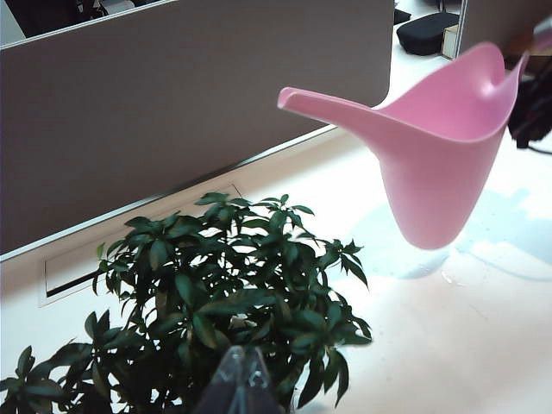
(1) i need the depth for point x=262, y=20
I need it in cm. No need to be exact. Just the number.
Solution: 67
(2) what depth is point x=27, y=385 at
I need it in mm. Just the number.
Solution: 258
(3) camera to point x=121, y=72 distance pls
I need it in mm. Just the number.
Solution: 624
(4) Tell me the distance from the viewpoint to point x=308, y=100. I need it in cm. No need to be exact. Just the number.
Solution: 32
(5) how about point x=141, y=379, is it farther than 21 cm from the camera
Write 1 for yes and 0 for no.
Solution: 1
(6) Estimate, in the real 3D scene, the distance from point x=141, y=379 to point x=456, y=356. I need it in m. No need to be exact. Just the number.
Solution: 0.40
